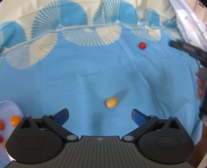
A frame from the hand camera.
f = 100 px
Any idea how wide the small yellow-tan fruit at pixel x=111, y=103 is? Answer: around 0.030 m
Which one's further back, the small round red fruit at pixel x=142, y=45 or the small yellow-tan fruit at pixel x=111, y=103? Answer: the small round red fruit
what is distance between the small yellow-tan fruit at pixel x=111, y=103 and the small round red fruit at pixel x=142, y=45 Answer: around 0.268 m
